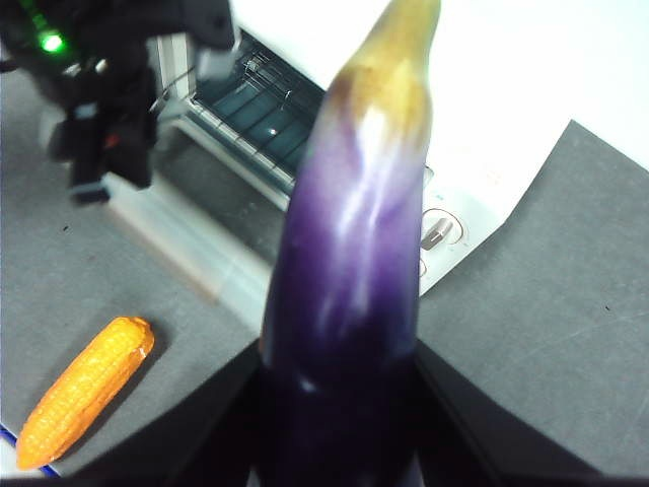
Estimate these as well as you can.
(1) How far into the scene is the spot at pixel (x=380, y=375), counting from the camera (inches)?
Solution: 3.4 inches from the camera.
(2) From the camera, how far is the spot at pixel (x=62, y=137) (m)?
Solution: Estimated at 0.276 metres.
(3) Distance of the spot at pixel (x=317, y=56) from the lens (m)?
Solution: 0.368 metres, roughly.
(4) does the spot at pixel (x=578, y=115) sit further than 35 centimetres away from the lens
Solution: yes
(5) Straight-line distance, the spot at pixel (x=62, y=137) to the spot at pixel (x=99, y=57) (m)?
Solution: Looks like 0.054 metres.
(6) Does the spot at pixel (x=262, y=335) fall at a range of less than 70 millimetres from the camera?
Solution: no
